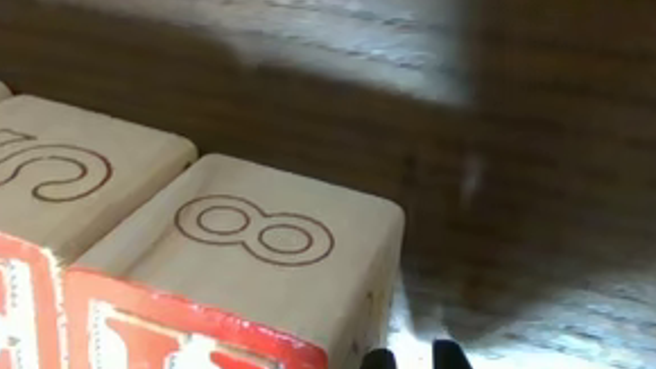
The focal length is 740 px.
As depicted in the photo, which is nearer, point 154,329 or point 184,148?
point 154,329

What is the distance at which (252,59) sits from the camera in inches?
3.75

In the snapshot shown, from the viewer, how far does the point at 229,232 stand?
3.42 inches

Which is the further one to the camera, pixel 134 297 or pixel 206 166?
pixel 206 166

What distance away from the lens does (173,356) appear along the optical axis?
0.262 feet

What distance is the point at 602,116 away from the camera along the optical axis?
3.24 inches

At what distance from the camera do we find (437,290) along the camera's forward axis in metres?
0.10

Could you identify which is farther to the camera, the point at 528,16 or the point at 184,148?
the point at 184,148

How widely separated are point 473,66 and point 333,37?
1.8 cm

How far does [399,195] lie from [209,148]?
2.8 centimetres

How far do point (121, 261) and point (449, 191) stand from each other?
0.04 metres

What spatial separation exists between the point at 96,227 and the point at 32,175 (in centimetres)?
1.3

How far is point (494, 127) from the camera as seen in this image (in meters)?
0.09

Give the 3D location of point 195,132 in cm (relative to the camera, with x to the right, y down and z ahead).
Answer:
(-1.8, -0.7, 10.3)

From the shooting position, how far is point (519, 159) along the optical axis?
0.289ft

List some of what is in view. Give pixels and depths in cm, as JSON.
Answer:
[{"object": "square wooden cubes", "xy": [64, 281], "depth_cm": 8.1}]

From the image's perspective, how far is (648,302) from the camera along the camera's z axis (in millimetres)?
90

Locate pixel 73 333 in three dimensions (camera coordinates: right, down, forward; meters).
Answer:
(-0.027, 0.016, 0.084)
